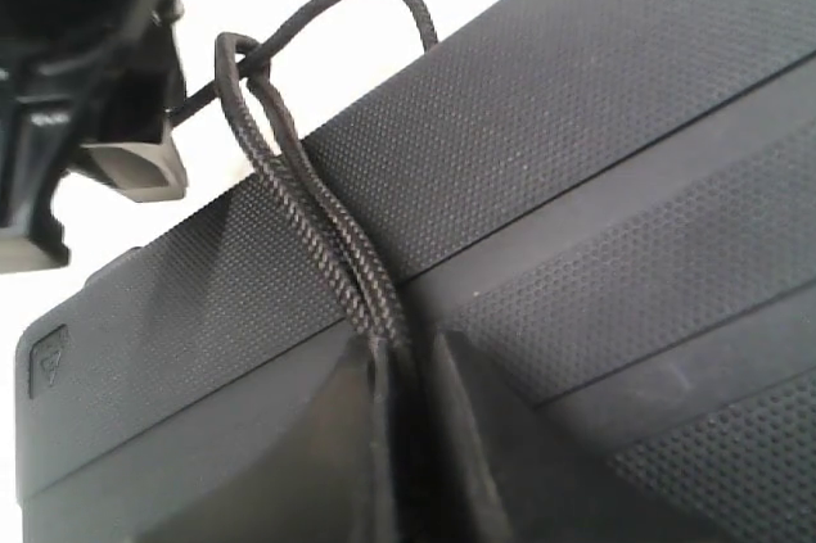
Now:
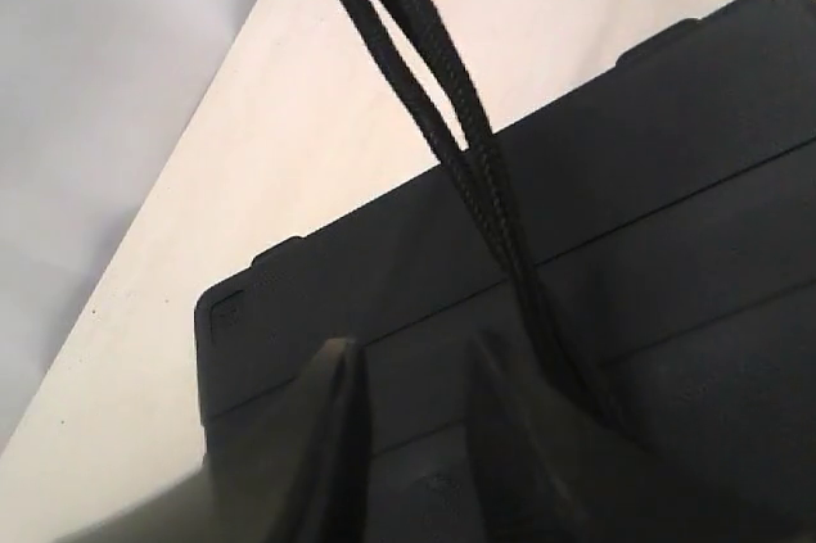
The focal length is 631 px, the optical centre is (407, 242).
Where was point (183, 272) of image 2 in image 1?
out of view
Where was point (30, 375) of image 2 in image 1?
out of view
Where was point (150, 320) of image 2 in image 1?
out of view
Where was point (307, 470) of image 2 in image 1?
on the gripper
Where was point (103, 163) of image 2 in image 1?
out of view
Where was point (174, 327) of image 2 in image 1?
out of view
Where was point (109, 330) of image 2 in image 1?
out of view
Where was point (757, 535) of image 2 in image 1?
on the gripper
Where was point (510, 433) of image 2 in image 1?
on the gripper
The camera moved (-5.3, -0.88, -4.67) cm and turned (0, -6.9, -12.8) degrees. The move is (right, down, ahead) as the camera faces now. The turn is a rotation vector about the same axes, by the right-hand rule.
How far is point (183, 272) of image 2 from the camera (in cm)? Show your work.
In image 1: out of view, so can't triangulate
Estimated depth ≈ 41.1 cm
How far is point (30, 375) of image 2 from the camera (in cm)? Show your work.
In image 1: out of view, so can't triangulate
Estimated depth ≈ 43.0 cm
